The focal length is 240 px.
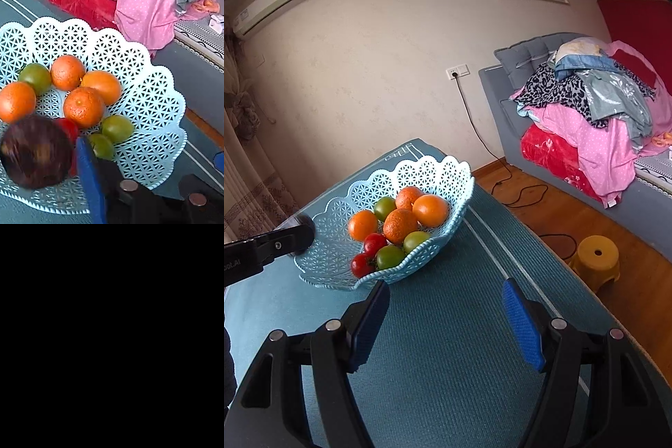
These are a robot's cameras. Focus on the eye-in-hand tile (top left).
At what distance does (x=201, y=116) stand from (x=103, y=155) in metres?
1.186

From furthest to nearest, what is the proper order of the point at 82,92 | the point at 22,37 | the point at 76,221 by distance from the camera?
the point at 22,37
the point at 82,92
the point at 76,221

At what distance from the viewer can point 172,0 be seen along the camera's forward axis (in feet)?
3.368

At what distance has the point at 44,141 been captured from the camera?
0.121m

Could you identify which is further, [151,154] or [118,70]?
[118,70]

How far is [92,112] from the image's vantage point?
0.695 ft

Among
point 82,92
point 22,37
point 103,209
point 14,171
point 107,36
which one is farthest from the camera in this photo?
point 107,36

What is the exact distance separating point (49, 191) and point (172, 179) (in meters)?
0.137

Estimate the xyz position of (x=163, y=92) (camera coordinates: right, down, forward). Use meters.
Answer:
(0.053, -0.018, 0.238)

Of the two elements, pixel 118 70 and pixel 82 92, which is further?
pixel 118 70

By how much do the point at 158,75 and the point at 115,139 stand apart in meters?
0.082

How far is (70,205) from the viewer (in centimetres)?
13.6

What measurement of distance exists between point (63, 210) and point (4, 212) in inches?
2.94

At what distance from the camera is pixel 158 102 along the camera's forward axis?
238mm

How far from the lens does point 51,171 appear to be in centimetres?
12.0

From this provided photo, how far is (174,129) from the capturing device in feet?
0.670

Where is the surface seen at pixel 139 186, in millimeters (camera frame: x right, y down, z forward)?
(11, 27, 85)

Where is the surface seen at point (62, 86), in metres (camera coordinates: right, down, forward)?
(-0.052, -0.026, 0.239)

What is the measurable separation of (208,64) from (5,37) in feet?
3.470

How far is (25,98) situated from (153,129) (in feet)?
0.405

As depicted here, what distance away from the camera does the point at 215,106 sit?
1.169 meters

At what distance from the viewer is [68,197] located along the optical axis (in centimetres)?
14.7

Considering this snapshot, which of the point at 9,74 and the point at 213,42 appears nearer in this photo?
the point at 9,74
